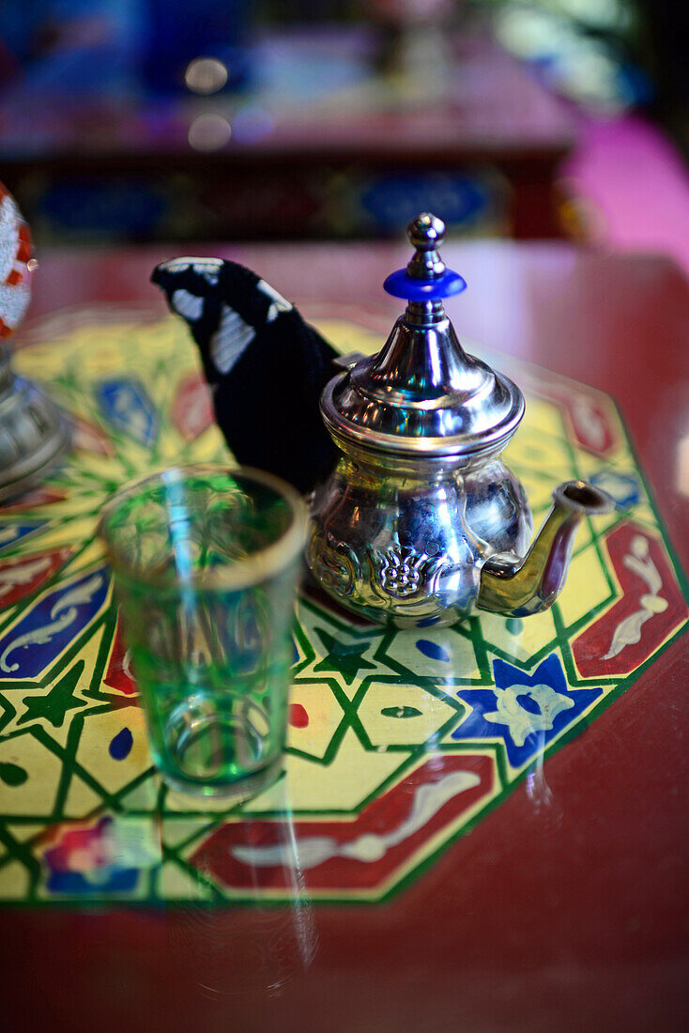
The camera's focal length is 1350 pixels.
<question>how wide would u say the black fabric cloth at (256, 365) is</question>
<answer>Roughly 4.5cm</answer>
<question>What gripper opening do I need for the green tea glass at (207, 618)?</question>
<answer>Roughly 5.2cm</answer>
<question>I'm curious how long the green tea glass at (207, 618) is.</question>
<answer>Roughly 10.2cm</answer>
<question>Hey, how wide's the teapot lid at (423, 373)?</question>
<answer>Roughly 7.9cm</answer>
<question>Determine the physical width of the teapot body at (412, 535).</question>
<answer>Roughly 7.7cm</answer>
